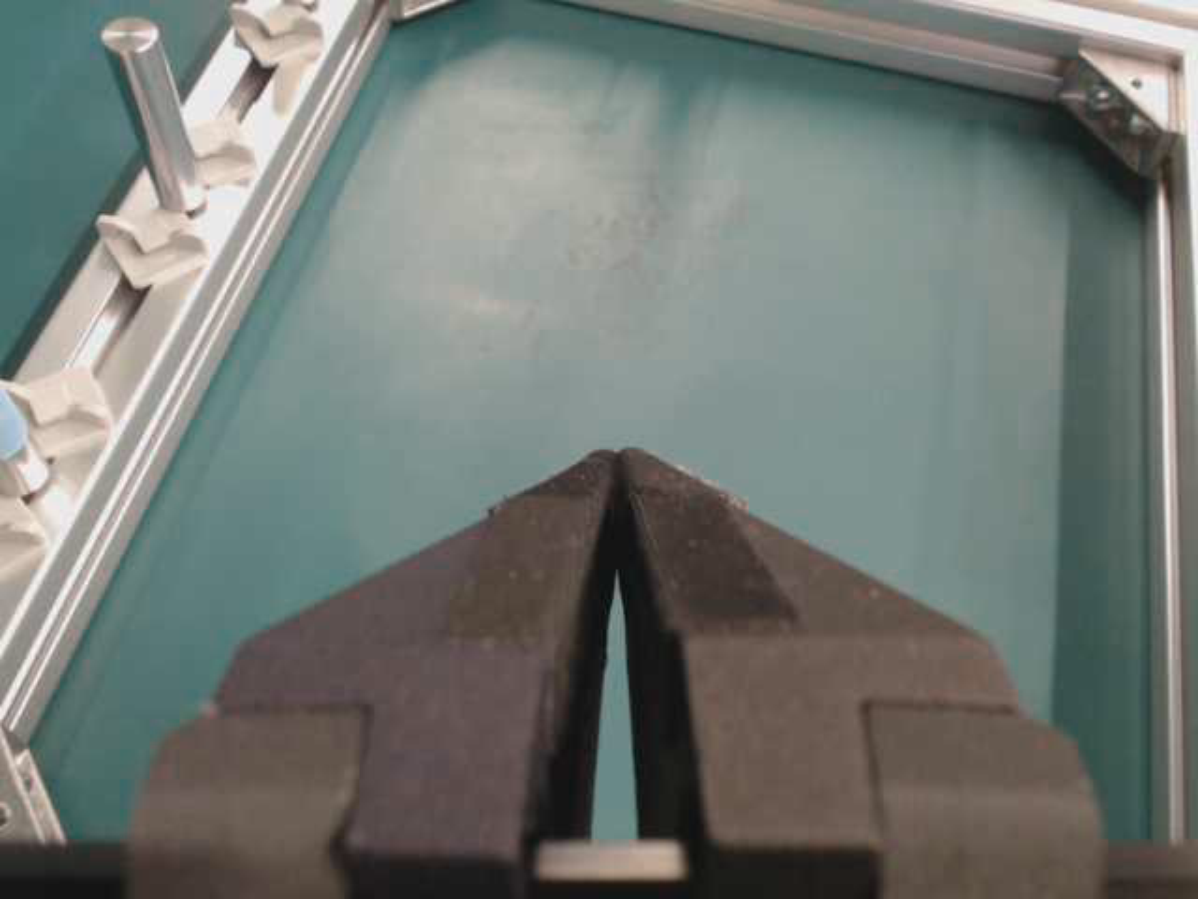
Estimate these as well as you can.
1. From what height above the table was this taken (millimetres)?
258 millimetres.
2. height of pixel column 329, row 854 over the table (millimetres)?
200 millimetres.
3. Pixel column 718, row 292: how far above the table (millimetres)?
0 millimetres.
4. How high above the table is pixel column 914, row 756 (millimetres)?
200 millimetres.
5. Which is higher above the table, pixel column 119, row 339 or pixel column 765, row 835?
Pixel column 765, row 835.
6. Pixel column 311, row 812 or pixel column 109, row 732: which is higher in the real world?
Pixel column 311, row 812.
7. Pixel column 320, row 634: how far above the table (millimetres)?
190 millimetres.
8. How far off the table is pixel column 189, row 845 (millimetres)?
200 millimetres.
